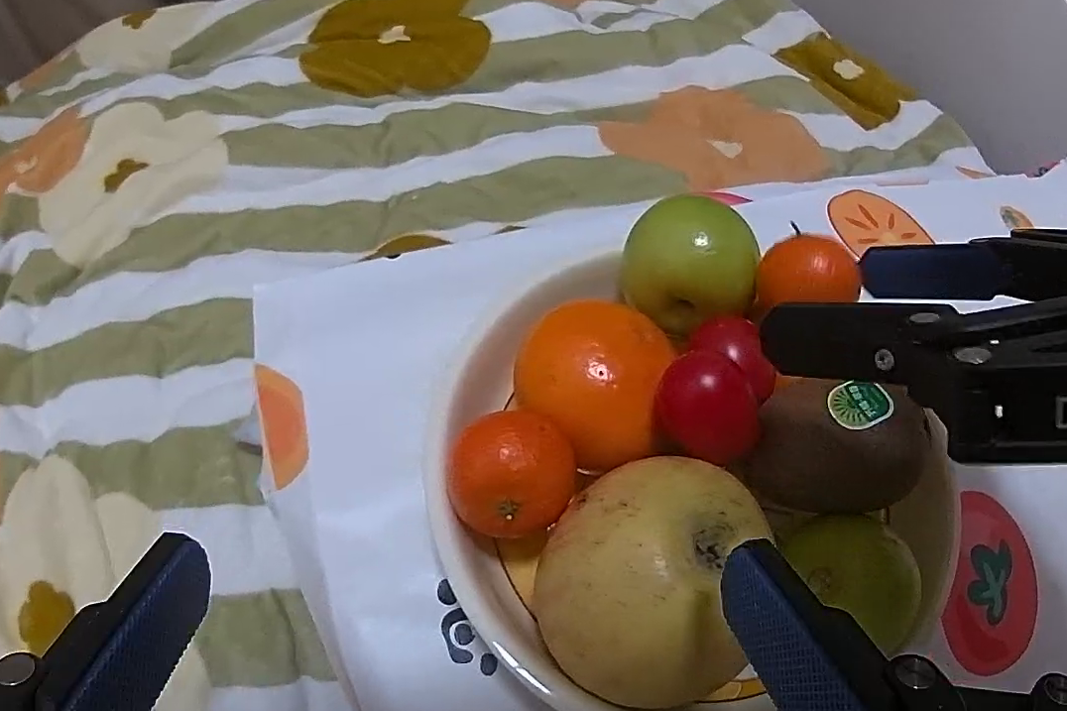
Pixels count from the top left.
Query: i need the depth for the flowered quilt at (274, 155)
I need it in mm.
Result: 624 mm
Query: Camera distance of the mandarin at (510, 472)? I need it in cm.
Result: 16.4 cm
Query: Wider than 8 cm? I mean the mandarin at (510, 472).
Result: No
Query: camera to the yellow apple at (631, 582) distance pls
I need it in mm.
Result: 136 mm
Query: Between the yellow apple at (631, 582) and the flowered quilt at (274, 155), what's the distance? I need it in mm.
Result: 620 mm
